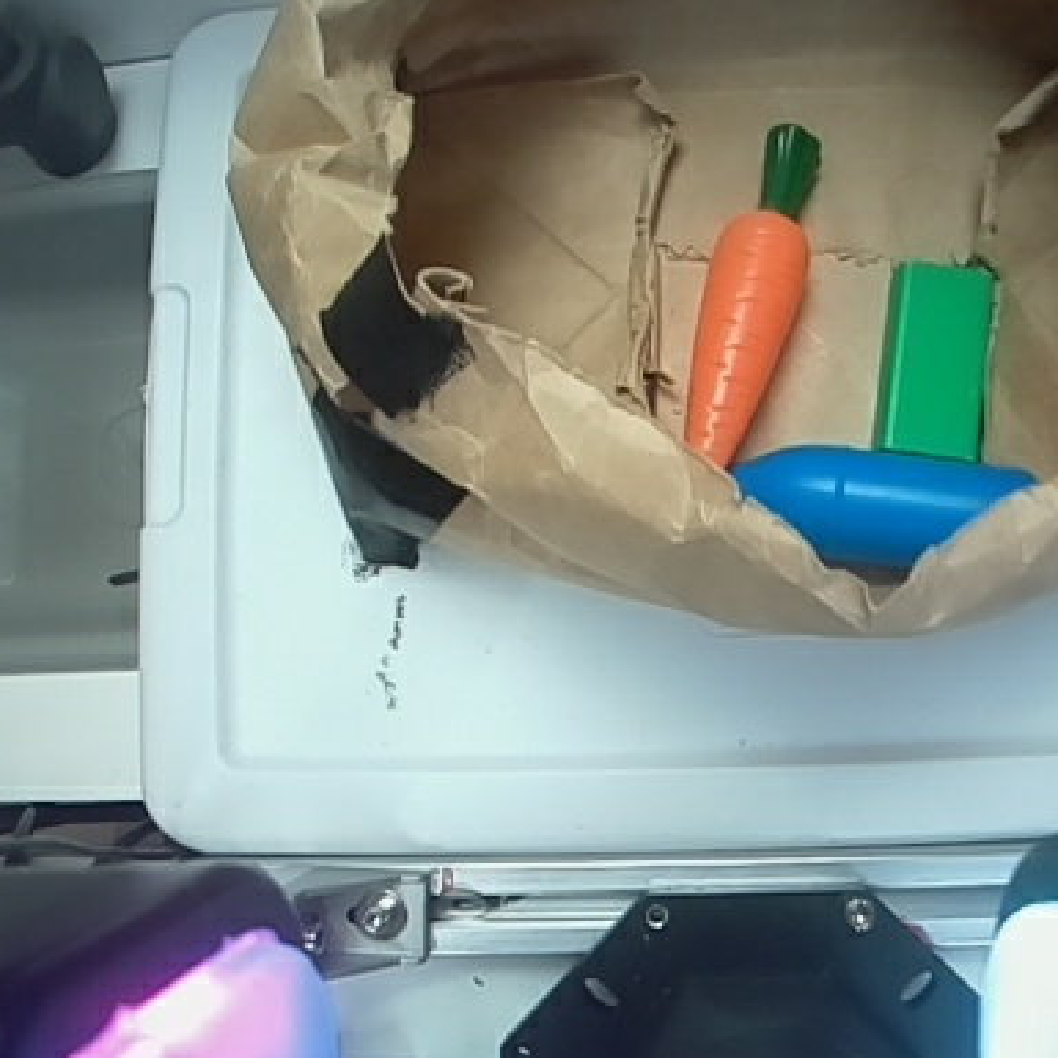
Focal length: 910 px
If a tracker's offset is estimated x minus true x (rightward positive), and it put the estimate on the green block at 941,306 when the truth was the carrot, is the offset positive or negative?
positive
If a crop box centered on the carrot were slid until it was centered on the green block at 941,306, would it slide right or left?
right
